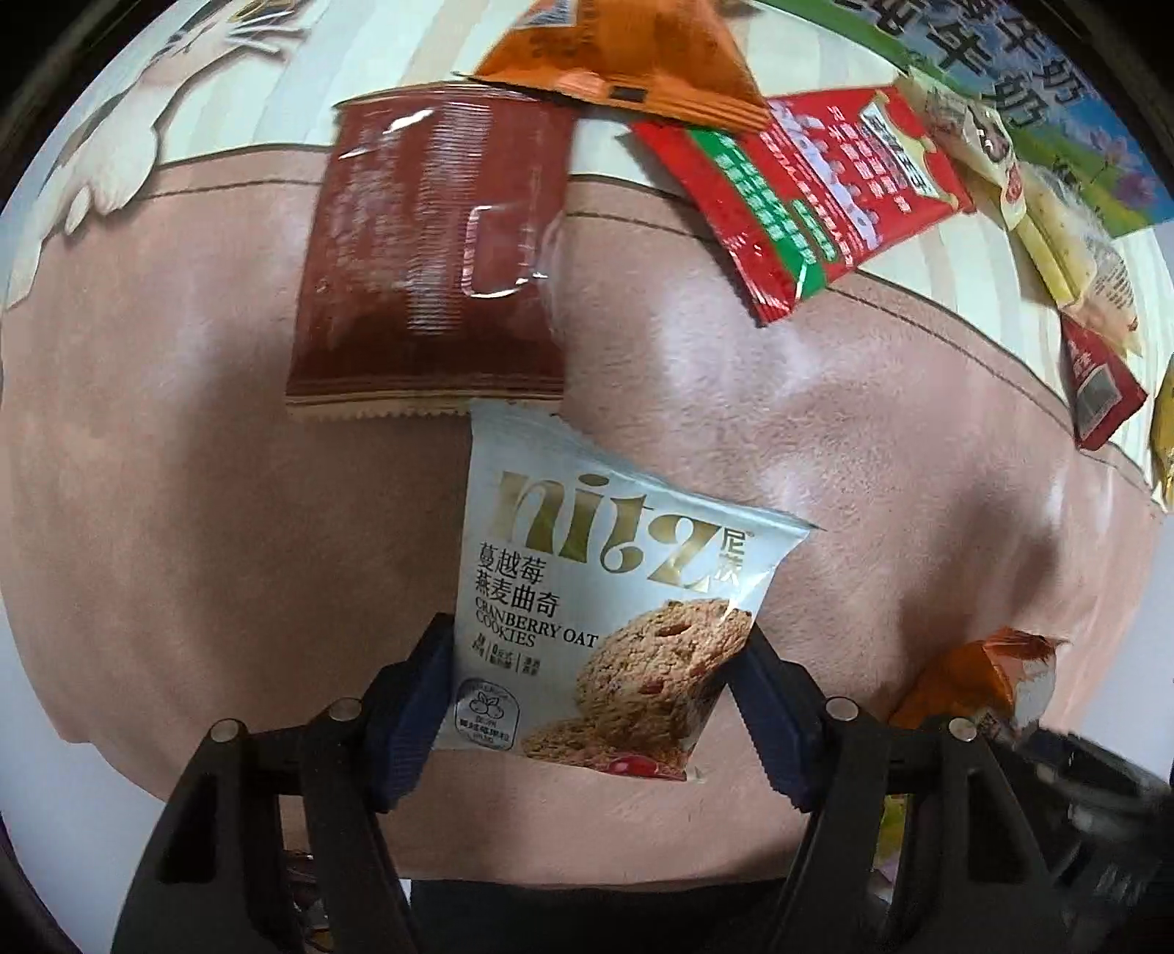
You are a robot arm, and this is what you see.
Prompt: What's the grasp width for the white cranberry oat cookie packet at x=608, y=616?
Response: Looks like 6.4 cm.

Prompt: how far away is the white cranberry oat cookie packet at x=608, y=616 from the camera in this shot
Response: Around 8.9 cm.

